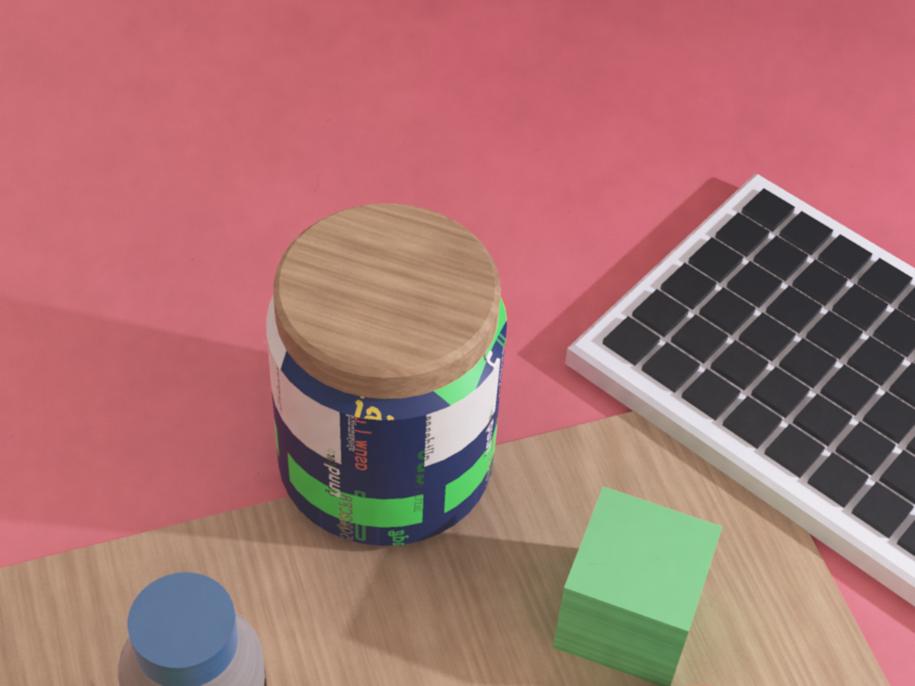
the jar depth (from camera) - 0.481 m.
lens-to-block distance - 0.507 m.
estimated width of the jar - 0.076 m.
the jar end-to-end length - 0.122 m.
